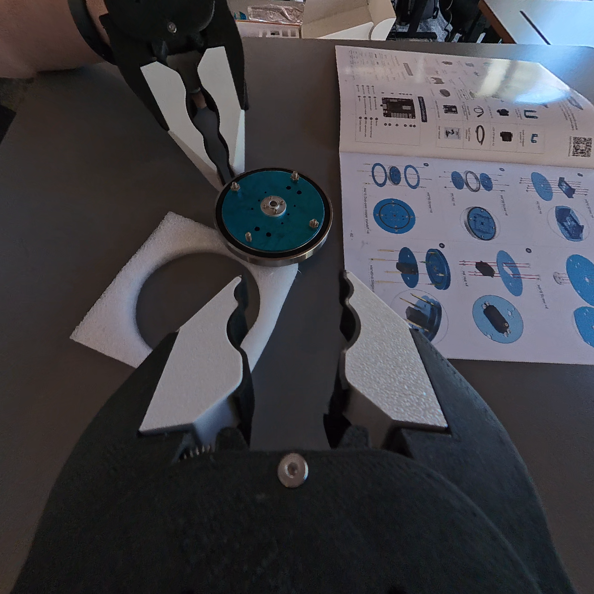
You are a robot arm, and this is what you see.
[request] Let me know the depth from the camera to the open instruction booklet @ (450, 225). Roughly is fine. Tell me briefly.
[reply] Roughly 9 inches from the viewpoint.
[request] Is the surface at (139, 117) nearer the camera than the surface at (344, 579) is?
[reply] no
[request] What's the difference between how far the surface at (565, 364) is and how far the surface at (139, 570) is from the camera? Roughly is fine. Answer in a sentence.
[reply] It's 6 inches farther away.
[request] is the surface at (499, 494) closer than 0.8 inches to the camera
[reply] no
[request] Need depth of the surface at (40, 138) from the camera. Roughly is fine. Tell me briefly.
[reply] 10 inches.
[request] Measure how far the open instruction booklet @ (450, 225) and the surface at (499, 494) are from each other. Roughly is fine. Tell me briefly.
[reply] Around 9 inches, point to point.
